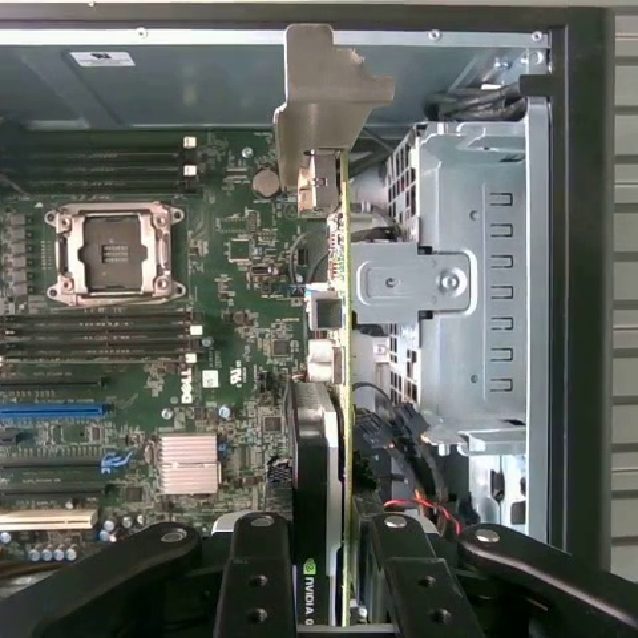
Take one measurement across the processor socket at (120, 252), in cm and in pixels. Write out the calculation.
True size ~ 8.4 cm
Opposite edges: (57, 254), (171, 252)
Size in pixels = sqrt((171 - 57)**2 + (254 - 252)**2) = 114 px
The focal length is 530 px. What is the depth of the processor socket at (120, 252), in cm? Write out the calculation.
Distance from the camera = focal length * true size / size in pixels = 530 * 8.4 / 114 = 39.1 cm
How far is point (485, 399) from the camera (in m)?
0.32
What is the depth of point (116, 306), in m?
0.39
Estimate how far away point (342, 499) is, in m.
0.13
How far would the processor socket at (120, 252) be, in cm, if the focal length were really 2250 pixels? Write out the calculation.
Distance from the camera = focal length * true size / size in pixels = 2250 * 8.4 / 114 = 165.8 cm
